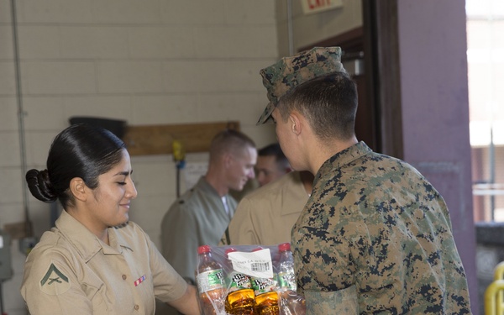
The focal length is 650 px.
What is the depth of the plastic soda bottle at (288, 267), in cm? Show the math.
Edges: (282, 243), (288, 290)
Physical size ≈ 14.6 cm
Size in pixels = √((288 − 282)² + (290 − 243)²) = 47 px
Depth = focal length × physical size ÷ size in pixels = 650 × 14.6 ÷ 47 = 201.9 cm
